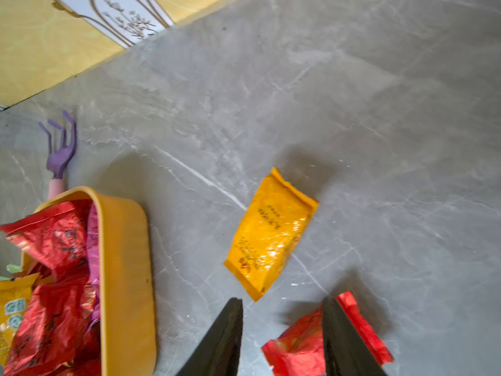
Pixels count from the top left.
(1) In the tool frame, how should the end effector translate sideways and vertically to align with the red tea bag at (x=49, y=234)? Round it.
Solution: left by 24 cm, down by 5 cm
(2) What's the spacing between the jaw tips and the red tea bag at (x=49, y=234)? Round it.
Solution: 27 cm
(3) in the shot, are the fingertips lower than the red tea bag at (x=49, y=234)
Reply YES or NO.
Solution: YES
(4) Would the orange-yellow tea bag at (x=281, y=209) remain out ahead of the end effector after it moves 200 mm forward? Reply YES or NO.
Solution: NO
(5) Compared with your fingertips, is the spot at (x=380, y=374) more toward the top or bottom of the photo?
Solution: bottom
